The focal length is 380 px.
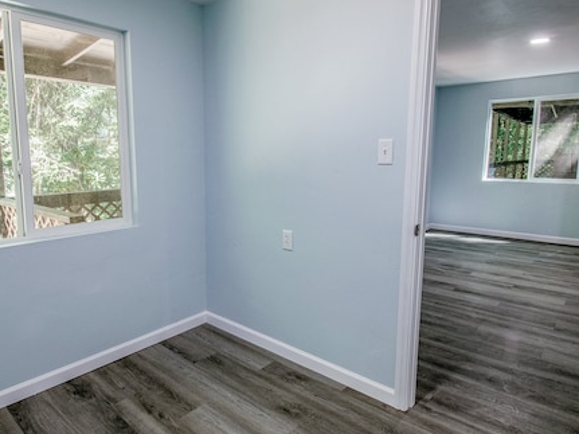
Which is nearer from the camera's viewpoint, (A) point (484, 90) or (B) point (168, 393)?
(B) point (168, 393)

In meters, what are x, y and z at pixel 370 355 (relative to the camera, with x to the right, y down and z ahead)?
(0.44, 0.77, 2.22)

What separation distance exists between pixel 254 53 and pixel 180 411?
7.13ft

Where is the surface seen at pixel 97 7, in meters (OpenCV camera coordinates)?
(-1.14, -1.24, 2.15)

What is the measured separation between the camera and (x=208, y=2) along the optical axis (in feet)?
8.64

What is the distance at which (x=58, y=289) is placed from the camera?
2148 mm

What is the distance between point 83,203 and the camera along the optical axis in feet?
7.66

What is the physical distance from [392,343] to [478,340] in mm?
1190

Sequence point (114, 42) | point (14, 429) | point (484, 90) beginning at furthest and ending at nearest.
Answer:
point (484, 90) > point (114, 42) > point (14, 429)

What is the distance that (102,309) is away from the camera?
7.81ft

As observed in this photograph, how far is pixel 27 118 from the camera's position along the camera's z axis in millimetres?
2018

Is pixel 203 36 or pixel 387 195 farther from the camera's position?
pixel 203 36

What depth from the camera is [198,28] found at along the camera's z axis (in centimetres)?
270

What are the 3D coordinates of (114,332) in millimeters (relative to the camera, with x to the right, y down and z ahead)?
(-1153, 756, 2469)

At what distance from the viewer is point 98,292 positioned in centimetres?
235

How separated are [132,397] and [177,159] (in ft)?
5.04

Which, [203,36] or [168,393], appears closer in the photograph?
[168,393]

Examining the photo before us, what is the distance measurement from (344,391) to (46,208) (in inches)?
79.8

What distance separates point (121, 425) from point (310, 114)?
76.7 inches

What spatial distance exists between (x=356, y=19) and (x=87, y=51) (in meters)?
1.63

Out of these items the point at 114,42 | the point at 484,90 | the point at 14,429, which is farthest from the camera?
the point at 484,90

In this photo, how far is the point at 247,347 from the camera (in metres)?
2.71

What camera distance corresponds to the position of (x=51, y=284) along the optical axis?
212 centimetres
